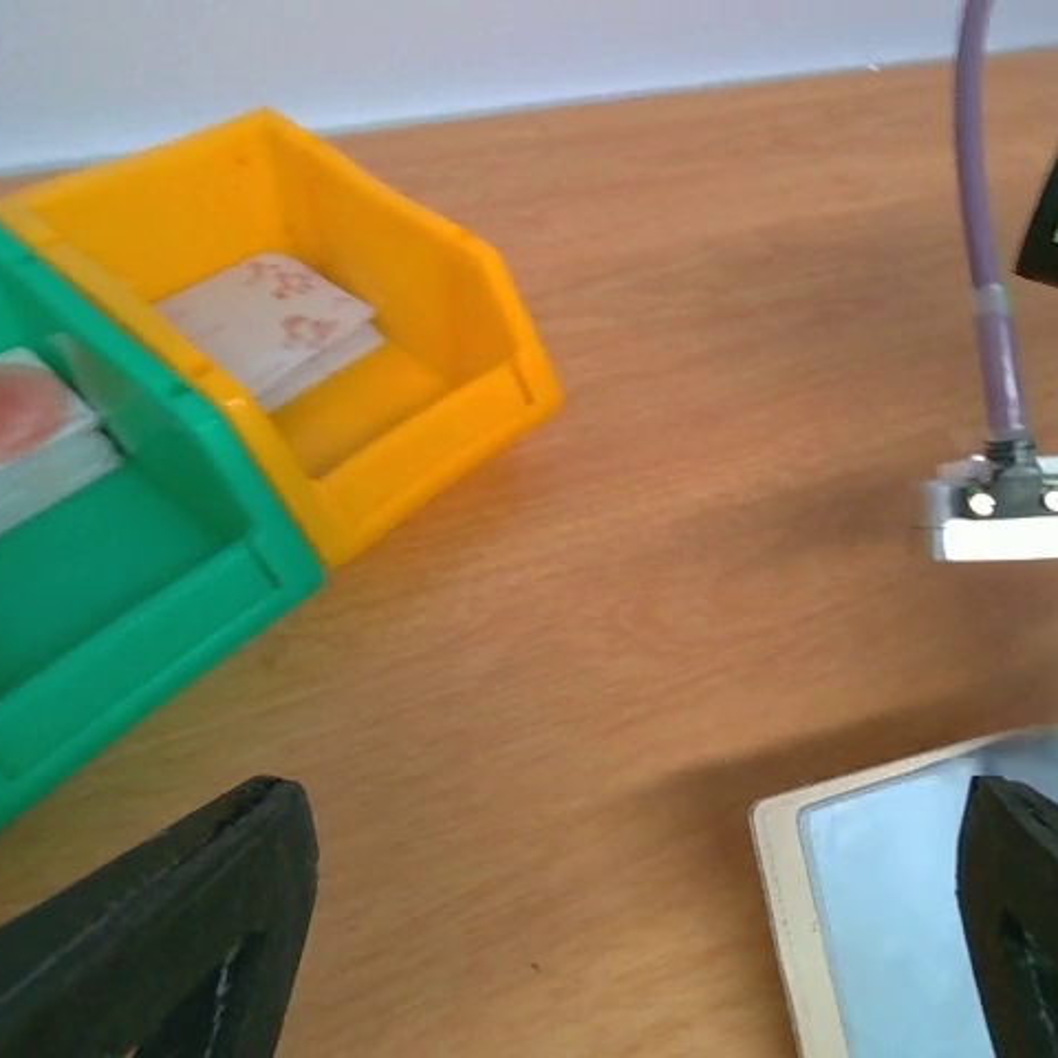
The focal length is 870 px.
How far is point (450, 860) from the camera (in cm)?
26.9
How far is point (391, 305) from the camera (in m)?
0.381
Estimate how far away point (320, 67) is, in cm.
49.6
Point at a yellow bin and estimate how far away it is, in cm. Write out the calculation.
Pixel: (139, 225)
Opposite edges: (163, 146), (469, 469)
Size in pixels = √((469 − 163)² + (469 − 146)²) = 445 px
Real size ≈ 18.1 cm
Distance from the camera = focal length × real size ÷ size in pixels = 870 × 18.1 ÷ 445 = 35.4 cm
